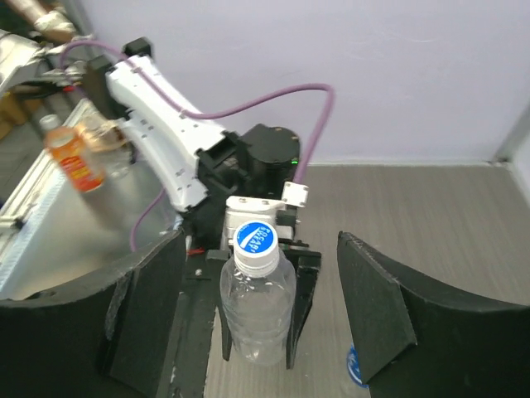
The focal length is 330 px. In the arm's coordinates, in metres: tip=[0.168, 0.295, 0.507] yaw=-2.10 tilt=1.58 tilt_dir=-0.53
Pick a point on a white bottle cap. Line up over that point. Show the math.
White bottle cap: pixel (257, 250)
Where the gripper would land: (266, 366)
Error right in the picture ≈ -0.003 m
Error up in the picture ≈ 0.026 m
Picture right, in the arm's axes = (cos(yaw), sin(yaw)) = (cos(-2.10), sin(-2.10)) = (-0.505, -0.863)
Picture up, in the arm's axes = (-sin(yaw), cos(yaw)) = (0.863, -0.505)
Move = error right × picture right + error up × picture up = -0.003 × (-0.505, -0.863) + 0.026 × (0.863, -0.505) = (0.024, -0.011) m
Goal = tip + move = (0.168, 0.295) + (0.024, -0.011) = (0.192, 0.284) m
Distance to move = √(0.024² + (-0.011)²) = 0.026 m
Lined up before the move (within 0.02 m)? 0.026 ≥ 0.02, so no
